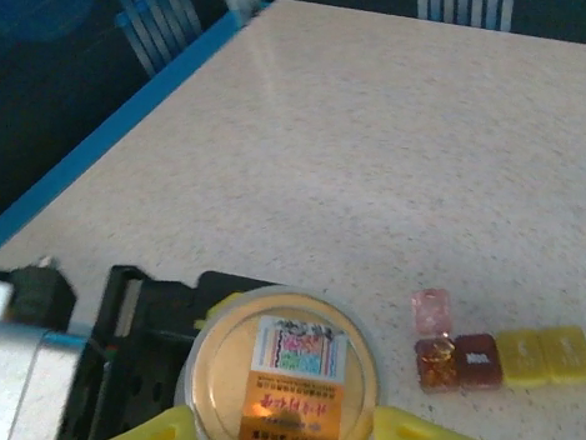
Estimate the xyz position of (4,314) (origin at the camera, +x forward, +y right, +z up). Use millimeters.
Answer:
(115, -70, -23)

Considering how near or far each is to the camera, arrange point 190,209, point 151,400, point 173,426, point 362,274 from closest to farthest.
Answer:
point 173,426
point 151,400
point 362,274
point 190,209

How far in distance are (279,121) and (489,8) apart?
284mm

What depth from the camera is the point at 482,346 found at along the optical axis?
351 mm

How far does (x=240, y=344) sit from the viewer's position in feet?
0.29

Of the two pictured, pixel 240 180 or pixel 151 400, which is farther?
pixel 240 180

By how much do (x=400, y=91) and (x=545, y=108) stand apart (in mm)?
157

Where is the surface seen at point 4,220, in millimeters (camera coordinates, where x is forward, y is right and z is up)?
(649, -389, -1)

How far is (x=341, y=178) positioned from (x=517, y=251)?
19.0cm

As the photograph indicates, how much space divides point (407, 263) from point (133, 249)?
29.7cm

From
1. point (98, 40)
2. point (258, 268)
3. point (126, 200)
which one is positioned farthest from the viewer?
point (98, 40)

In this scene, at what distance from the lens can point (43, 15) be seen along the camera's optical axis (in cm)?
62.2

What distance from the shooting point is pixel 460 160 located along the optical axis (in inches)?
19.65

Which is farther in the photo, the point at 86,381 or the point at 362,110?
the point at 362,110

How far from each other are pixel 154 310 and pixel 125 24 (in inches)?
25.66

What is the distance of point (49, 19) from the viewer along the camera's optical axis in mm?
629

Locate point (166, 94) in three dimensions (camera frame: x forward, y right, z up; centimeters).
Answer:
(74.2, -18.9, 18.7)

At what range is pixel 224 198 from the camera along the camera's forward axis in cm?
55.2

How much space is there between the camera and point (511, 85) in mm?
547

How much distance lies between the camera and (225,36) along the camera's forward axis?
0.82 m

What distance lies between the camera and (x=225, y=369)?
8.8 centimetres

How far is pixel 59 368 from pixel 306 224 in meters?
0.40

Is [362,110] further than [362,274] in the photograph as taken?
Yes
